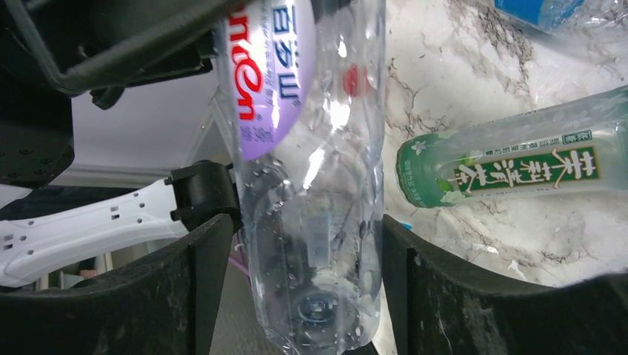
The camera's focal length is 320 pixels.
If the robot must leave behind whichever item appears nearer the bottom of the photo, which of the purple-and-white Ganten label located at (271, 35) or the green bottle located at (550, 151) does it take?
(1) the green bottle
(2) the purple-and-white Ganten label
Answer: (2) the purple-and-white Ganten label
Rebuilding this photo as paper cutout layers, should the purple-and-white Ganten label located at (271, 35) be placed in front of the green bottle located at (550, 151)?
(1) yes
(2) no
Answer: (1) yes
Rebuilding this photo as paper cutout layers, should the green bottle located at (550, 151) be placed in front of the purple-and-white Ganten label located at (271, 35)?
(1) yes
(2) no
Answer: (2) no
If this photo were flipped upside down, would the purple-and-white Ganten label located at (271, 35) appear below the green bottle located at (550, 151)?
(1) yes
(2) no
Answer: (1) yes
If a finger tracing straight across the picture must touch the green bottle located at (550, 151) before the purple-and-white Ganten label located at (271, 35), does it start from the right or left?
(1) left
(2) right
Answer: (2) right
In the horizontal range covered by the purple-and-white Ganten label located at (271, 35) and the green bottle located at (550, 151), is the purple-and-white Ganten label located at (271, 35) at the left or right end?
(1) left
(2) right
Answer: (1) left
